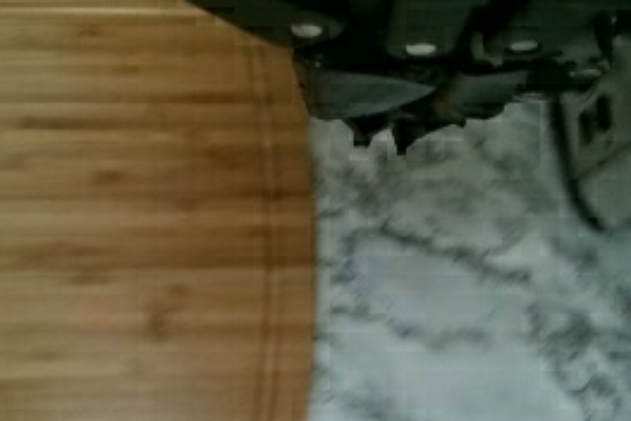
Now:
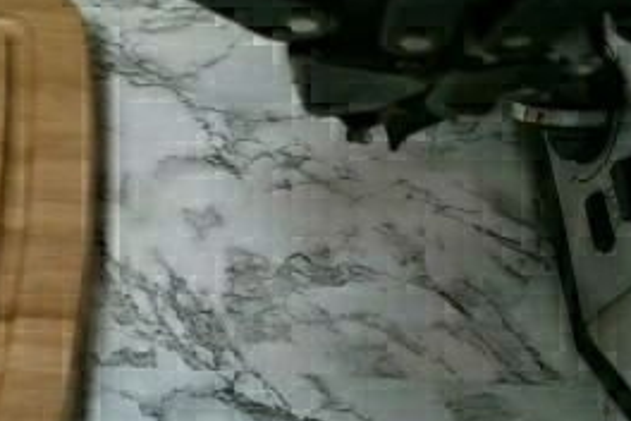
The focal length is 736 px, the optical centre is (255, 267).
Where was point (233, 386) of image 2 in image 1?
[388, 224]
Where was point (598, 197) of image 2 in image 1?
[586, 113]
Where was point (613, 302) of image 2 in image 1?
[589, 170]
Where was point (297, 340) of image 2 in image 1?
[419, 197]
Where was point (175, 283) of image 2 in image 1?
[349, 169]
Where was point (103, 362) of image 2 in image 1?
[319, 216]
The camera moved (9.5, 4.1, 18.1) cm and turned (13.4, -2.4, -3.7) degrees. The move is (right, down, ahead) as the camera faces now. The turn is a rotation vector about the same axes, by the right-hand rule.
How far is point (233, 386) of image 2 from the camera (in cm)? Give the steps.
Match in image 1: (388, 224)
Lens distortion: small
Corrected for the turn = (388, 224) rotated by (-13.4, 2.4, 3.7) degrees = (419, 408)
Shift in x = 419 - 233 = 186 px
Pixels from centre = 419 - 255 = 164 px
Depth = (focal length · move right - pixels from centre · move ahead) / shift = (736 · 9.5 - 164 · 18.1) / 186 = (6992 - 2968.4) / 186 = 4023.6 / 186 = 21.6 cm
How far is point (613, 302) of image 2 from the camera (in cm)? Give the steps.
Match in image 1: (589, 170)
Lens distortion: small
Corrected for the turn = (589, 170) rotated by (-13.4, 2.4, 3.7) degrees = (627, 366)
Shift in y = 366 - 302 = 64 px
Pixels from centre = 366 - 267 = 99 px
Depth = (focal length · move down - pixels from centre · move ahead) / shift = (736 · 4.1 - 99 · 18.1) / 64 = (3017.6 - 1791.9) / 64 = 1225.7 / 64 = 19.2 cm
